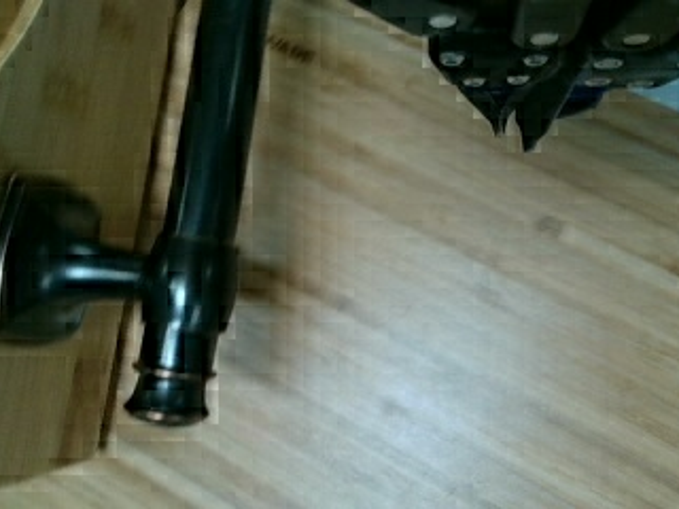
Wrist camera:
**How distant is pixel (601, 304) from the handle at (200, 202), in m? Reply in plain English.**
Estimated: 0.154 metres.

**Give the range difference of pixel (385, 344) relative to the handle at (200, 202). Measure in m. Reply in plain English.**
0.057 metres.

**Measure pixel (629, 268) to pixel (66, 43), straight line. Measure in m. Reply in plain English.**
Roughly 0.214 metres in a straight line.

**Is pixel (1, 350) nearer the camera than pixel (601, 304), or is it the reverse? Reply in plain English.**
Should be pixel (1, 350).

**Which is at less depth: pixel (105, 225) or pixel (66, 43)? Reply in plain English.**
Closer: pixel (66, 43)

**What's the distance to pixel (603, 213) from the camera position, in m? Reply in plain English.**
The depth is 0.250 metres.

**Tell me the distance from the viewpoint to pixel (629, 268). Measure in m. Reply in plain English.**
Maybe 0.246 metres.

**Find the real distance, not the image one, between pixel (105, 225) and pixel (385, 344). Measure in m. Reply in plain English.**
My estimate is 0.115 metres.

